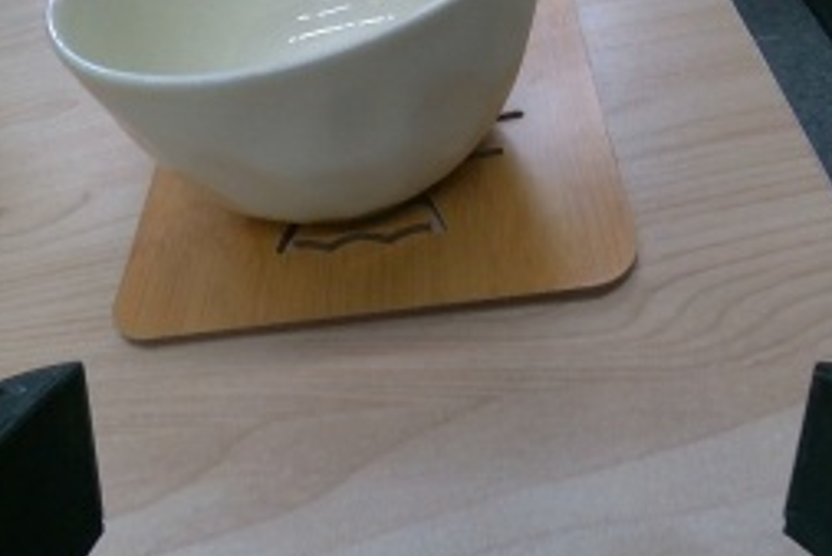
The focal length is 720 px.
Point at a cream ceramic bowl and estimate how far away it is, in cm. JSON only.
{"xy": [300, 70], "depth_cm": 13.3}
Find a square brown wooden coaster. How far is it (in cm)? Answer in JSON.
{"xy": [517, 231], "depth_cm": 18.4}
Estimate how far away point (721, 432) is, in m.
0.146
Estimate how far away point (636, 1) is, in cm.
23.6
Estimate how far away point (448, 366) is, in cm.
16.9
